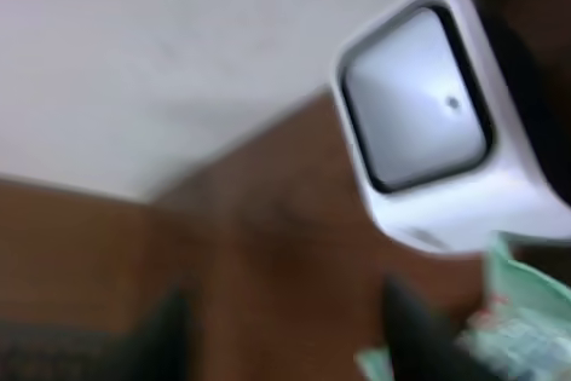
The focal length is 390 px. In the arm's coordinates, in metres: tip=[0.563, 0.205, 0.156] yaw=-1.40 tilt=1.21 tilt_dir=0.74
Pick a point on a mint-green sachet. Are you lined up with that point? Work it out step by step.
Mint-green sachet: at (542, 332)
Spot straight below the gripper: (542, 337)
Gap right in the image ≈ 0.001 m
Gap up in the image ≈ 0.002 m
Image right, in the arm's axes = (cos(yaw), sin(yaw)) = (cos(-1.40), sin(-1.40)) = (0.170, -0.985)
Image up, in the arm's axes = (-sin(yaw), cos(yaw)) = (0.985, 0.170)
Move = gap right · image right + gap up · image up = 0.001 · (0.170, -0.985) + 0.002 · (0.985, 0.170) = (0.002, -0.001) m
Target = tip + move = (0.563, 0.205) + (0.002, -0.001) = (0.565, 0.204) m
Distance to move = √(0.002² + (-0.001)²) = 0.002 m
Lined up (within 0.02 m)? 0.002 < 0.02, so yes
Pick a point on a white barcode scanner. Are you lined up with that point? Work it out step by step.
White barcode scanner: at (427, 121)
Spot straight below the gripper: (542, 337)
Gap right in the image ≈ 0.001 m
Gap up in the image ≈ 0.087 m
Image right, in the arm's axes = (cos(yaw), sin(yaw)) = (cos(-1.40), sin(-1.40)) = (0.170, -0.985)
Image up, in the arm's axes = (-sin(yaw), cos(yaw)) = (0.985, 0.170)
Move = gap right · image right + gap up · image up = 0.001 · (0.170, -0.985) + 0.087 · (0.985, 0.170) = (0.086, 0.014) m
Target = tip + move = (0.563, 0.205) + (0.086, 0.014) = (0.649, 0.219) m
Distance to move = √(0.086² + 0.014²) = 0.087 m
Lined up (within 0.02 m)? 0.087 ≥ 0.02, so no
